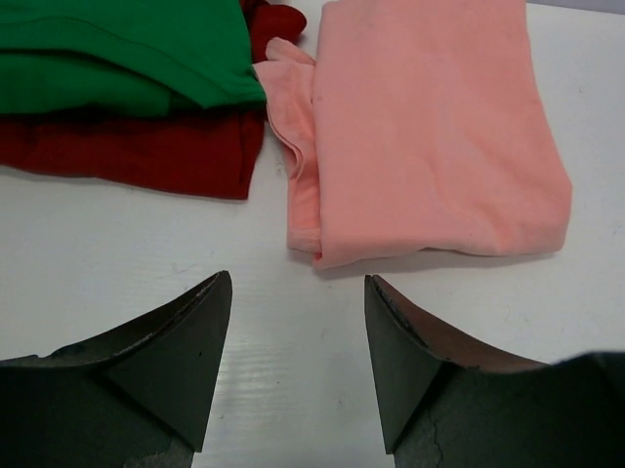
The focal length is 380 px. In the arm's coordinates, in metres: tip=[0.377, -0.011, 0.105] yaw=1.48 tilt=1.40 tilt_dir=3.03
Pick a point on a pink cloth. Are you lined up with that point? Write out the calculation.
Pink cloth: pixel (420, 124)
Spot straight below the gripper: (279, 342)
Offset right in the image ≈ 0.091 m
Offset up in the image ≈ 0.148 m
Image right, in the arm's axes = (cos(yaw), sin(yaw)) = (cos(1.48), sin(1.48)) = (0.091, 0.996)
Image up, in the arm's axes = (-sin(yaw), cos(yaw)) = (-0.996, 0.091)
Move = offset right × image right + offset up × image up = 0.091 × (0.091, 0.996) + 0.148 × (-0.996, 0.091) = (-0.139, 0.104) m
Target = tip + move = (0.377, -0.011) + (-0.139, 0.104) = (0.238, 0.093) m
Distance to move = √((-0.139)² + 0.104²) = 0.174 m
Lined up (within 0.02 m)? 0.174 ≥ 0.02, so no
